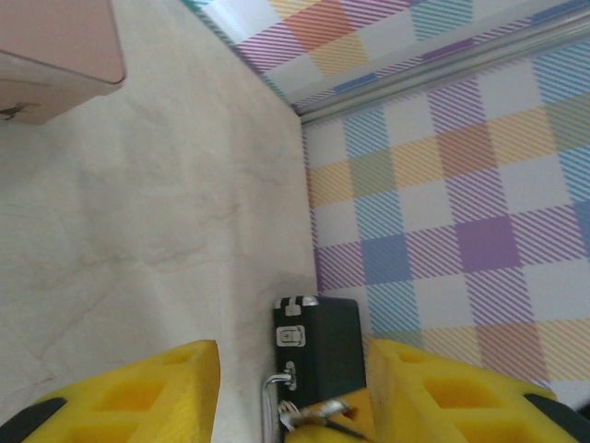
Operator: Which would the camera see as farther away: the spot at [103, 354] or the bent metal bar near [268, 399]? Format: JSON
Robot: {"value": "bent metal bar near [268, 399]"}
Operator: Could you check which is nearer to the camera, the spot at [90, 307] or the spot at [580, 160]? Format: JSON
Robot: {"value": "spot at [90, 307]"}
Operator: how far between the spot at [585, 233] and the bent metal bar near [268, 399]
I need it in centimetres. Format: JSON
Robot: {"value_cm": 53.8}
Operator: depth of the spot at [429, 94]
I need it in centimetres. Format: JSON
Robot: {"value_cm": 70.3}
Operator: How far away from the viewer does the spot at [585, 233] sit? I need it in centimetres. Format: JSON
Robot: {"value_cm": 55.7}
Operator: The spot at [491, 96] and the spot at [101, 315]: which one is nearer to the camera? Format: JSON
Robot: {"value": "spot at [101, 315]"}
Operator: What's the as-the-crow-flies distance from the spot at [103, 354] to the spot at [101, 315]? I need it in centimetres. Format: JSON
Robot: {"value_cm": 3.0}
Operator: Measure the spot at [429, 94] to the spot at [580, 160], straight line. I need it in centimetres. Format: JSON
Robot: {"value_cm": 27.7}
